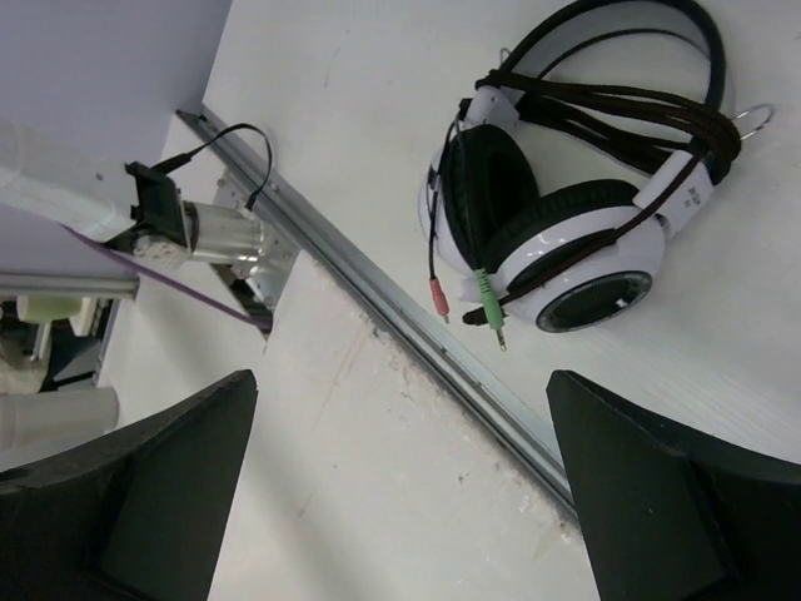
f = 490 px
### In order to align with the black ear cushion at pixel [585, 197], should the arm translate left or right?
right

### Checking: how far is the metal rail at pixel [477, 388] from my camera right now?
383 mm

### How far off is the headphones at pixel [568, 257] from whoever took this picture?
251 mm

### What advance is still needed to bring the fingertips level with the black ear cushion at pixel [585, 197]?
127 mm

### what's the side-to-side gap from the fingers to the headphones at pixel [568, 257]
right: 86 mm

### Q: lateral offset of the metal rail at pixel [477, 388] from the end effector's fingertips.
right: 58 mm

